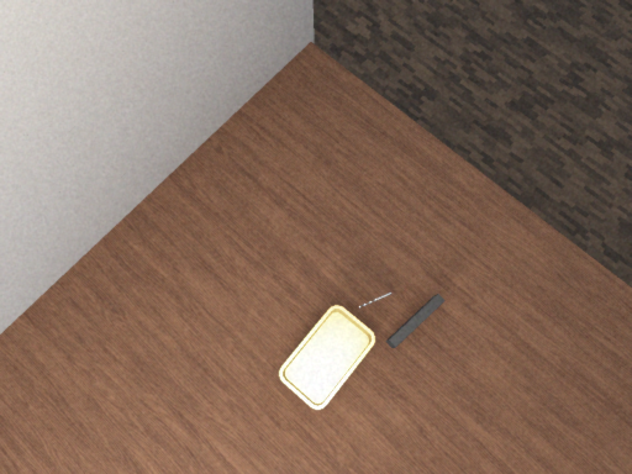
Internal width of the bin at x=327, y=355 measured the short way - 4 inches
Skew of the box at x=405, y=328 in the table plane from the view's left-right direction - 42 deg
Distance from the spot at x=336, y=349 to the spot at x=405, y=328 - 6 inches
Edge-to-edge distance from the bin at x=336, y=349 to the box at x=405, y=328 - 1 inch
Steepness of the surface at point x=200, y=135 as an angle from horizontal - 89 deg
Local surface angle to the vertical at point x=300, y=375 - 90 deg
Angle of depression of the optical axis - 74 deg
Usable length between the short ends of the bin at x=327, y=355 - 6 inches
